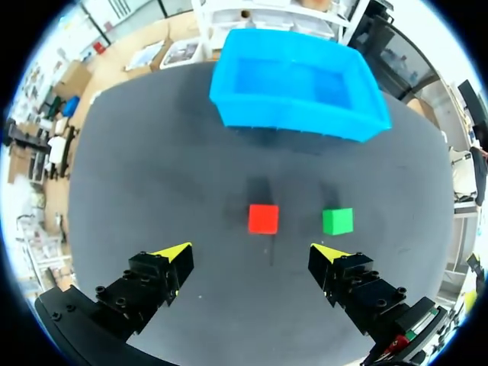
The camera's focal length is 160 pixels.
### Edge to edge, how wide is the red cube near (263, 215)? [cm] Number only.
3.1

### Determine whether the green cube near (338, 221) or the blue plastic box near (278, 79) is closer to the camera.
green cube

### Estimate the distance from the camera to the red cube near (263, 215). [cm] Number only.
16.8

